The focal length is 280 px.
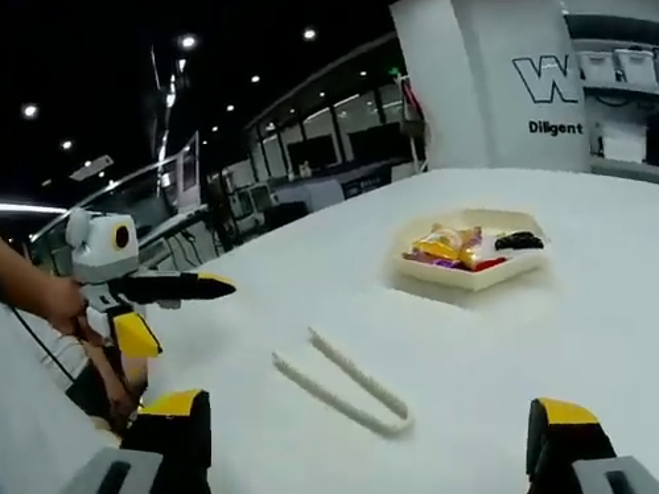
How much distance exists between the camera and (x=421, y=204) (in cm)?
64.4

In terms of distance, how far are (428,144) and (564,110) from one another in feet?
4.63

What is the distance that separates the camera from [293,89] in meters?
4.40

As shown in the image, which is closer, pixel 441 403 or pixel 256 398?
pixel 441 403

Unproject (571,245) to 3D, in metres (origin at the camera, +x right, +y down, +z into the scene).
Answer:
(0.326, -0.012, 0.276)

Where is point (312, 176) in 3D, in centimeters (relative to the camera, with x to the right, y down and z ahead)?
(-18.3, -71.9, 277.7)

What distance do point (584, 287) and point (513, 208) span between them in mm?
312

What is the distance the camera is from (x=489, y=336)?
19.3cm

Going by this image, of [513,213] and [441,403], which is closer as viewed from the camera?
[441,403]

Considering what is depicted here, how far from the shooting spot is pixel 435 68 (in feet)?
6.95

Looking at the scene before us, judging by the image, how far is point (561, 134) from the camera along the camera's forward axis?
5.395 feet

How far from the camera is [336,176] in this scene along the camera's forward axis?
2324 mm

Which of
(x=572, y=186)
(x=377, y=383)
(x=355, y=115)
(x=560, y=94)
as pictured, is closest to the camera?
(x=377, y=383)

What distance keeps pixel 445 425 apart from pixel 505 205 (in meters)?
0.50

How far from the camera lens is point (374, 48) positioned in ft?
10.10

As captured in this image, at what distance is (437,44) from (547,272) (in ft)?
8.96

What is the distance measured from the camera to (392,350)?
0.22m

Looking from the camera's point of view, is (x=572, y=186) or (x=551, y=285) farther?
(x=572, y=186)

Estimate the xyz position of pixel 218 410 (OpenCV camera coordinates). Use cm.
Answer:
(-10.0, 13.5, 19.6)

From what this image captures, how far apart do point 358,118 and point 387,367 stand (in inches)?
165.24

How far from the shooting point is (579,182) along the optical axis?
542 millimetres

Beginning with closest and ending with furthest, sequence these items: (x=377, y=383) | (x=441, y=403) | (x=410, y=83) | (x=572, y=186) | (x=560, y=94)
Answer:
1. (x=441, y=403)
2. (x=377, y=383)
3. (x=572, y=186)
4. (x=560, y=94)
5. (x=410, y=83)

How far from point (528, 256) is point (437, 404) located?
0.598ft
